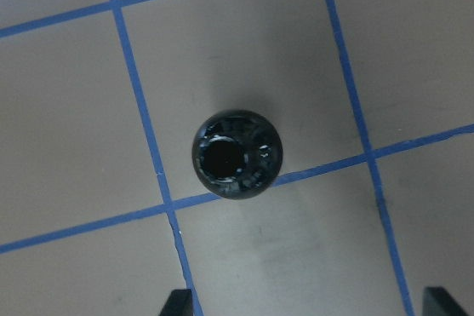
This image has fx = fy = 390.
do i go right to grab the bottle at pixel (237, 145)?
no
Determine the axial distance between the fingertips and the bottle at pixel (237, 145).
0.181 meters
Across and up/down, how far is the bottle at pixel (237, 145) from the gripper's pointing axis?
left 0.045 meters and up 0.049 meters
